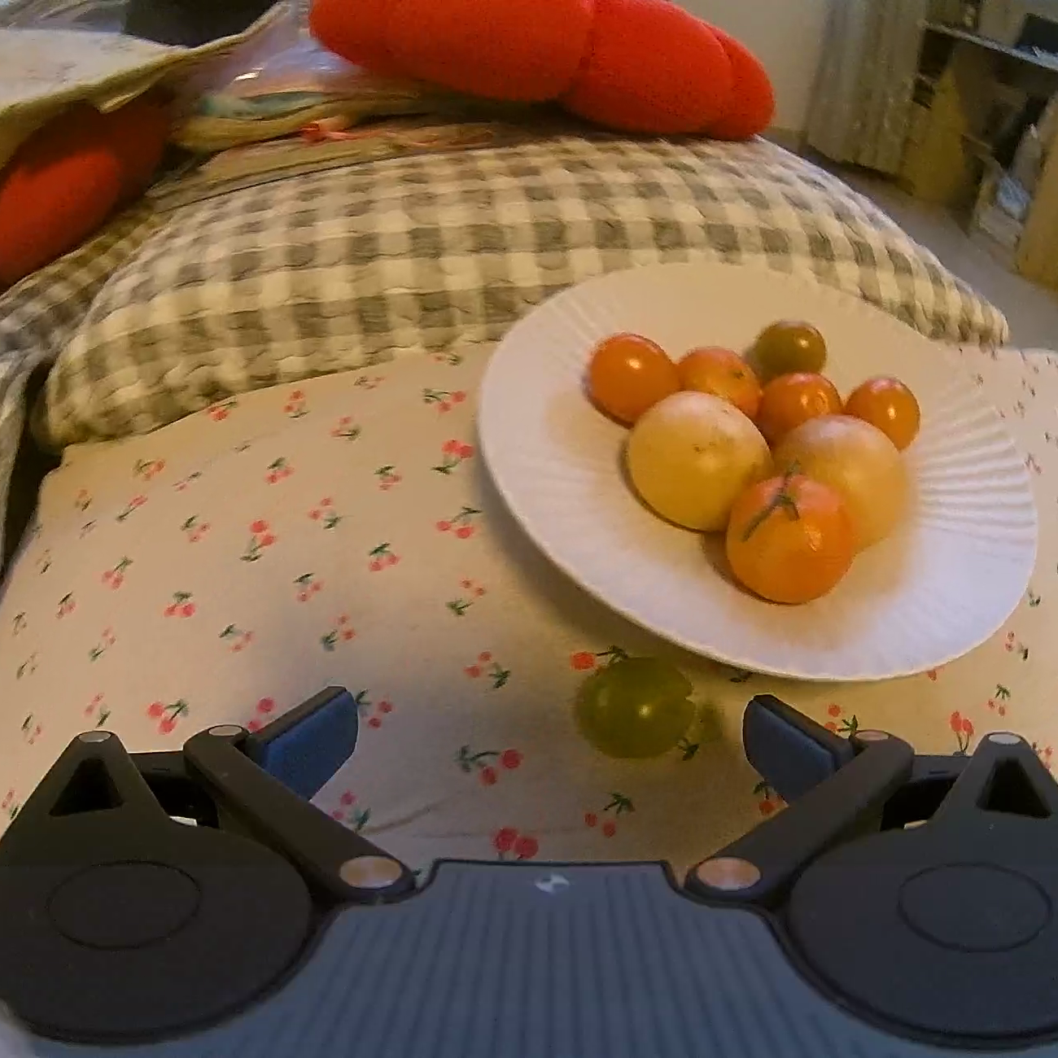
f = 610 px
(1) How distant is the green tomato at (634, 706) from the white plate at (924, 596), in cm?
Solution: 9.9 cm
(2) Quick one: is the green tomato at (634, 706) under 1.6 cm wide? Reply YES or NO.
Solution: NO
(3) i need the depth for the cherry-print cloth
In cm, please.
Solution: 21.6 cm
